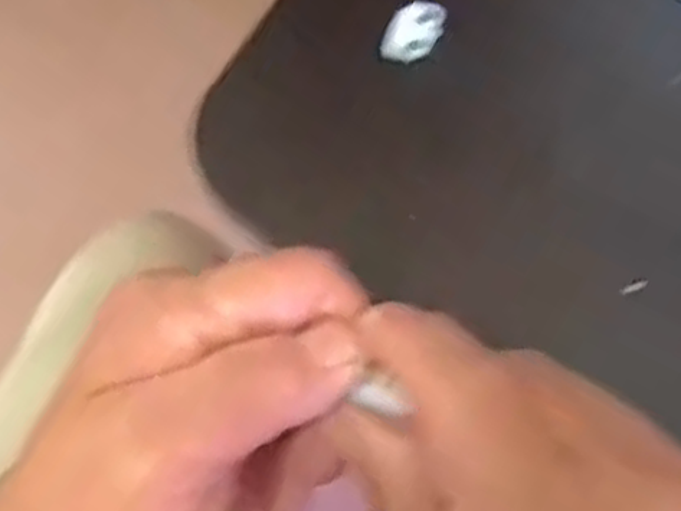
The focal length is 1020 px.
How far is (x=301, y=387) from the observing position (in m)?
0.228

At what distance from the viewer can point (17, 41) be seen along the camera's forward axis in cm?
134.9

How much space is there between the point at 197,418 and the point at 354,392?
1.61 inches

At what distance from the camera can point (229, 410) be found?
221 millimetres

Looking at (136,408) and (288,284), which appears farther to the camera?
(288,284)

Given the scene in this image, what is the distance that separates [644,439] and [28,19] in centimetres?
128.3

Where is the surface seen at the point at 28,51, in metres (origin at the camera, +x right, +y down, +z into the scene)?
(-0.413, -0.270, 1.353)

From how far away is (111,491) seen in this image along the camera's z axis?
212mm

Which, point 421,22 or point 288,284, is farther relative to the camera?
point 421,22

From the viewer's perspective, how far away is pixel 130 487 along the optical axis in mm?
212

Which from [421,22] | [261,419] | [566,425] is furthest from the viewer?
[421,22]

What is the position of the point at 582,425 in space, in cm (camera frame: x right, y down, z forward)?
(4.8, 3.4, 20.5)

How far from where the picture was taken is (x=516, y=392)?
0.206 m

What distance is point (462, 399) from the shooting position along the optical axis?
20.7 cm

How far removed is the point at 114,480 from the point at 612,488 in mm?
99

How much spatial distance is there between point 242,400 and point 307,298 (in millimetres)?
32

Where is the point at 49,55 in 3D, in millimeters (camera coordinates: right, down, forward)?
(-386, -266, 1360)

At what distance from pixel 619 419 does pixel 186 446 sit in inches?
3.53

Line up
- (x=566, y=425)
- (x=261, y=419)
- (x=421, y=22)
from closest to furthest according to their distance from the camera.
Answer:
(x=566, y=425) → (x=261, y=419) → (x=421, y=22)

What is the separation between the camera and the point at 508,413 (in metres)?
0.203

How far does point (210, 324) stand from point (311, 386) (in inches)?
1.06

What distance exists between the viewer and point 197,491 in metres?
0.218
